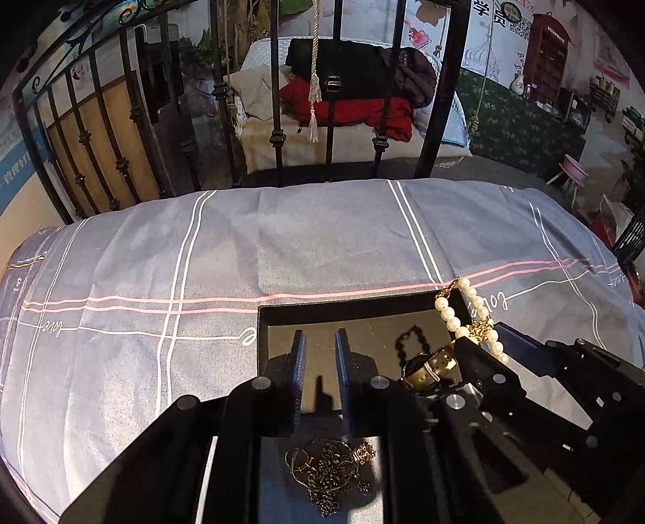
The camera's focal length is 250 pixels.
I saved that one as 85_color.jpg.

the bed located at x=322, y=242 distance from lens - 0.303 metres
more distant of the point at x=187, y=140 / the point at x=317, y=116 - the point at x=317, y=116
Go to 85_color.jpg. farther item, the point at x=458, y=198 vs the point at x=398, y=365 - the point at x=458, y=198
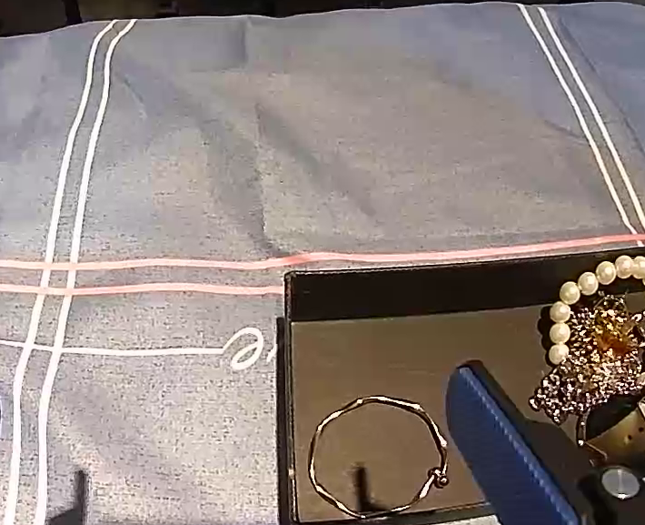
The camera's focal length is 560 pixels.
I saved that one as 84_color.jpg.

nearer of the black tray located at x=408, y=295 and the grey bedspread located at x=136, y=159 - the black tray
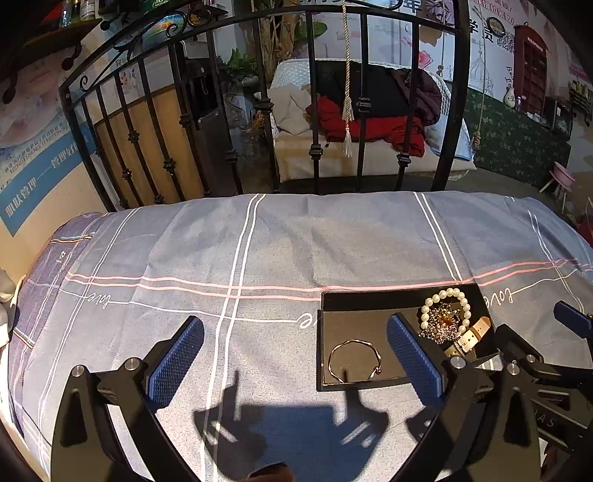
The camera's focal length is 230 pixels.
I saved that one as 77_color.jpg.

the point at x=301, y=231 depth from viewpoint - 0.331 metres
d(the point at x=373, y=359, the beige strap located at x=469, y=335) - 0.103 metres
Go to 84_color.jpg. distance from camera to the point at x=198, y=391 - 0.222 metres
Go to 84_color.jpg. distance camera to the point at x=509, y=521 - 0.088 metres
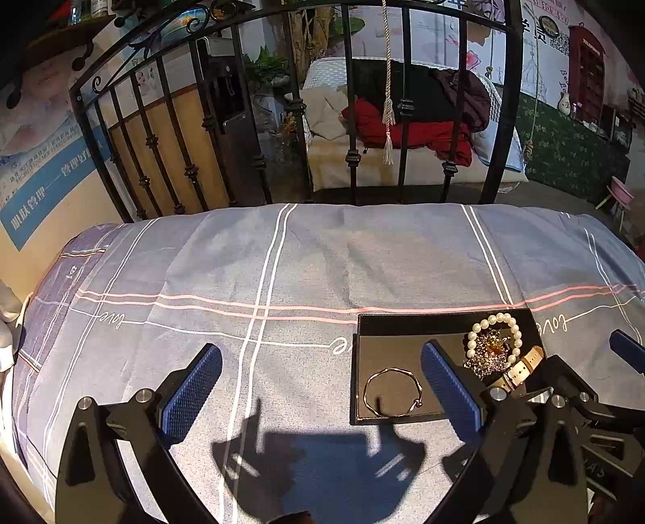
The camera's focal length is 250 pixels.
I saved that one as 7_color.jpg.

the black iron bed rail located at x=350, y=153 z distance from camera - 0.497 metres
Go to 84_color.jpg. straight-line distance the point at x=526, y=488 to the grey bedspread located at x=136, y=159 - 0.254 metres
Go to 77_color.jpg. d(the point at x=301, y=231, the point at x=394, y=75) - 1.223 metres
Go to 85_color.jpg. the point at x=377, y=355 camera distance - 0.225 metres
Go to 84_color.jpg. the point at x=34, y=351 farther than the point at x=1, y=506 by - 0.039 metres
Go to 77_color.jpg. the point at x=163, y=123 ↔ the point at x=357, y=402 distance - 0.746 metres
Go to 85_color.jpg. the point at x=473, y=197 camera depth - 0.366 metres
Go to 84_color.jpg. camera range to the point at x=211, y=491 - 0.201 metres
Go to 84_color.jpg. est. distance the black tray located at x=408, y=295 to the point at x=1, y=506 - 0.188 metres
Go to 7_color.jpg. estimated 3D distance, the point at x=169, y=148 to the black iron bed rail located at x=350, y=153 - 0.510 metres
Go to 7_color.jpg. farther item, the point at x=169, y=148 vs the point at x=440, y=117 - the point at x=440, y=117
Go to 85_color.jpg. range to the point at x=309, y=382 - 0.208 metres
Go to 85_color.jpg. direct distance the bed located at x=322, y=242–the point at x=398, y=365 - 0.168 metres
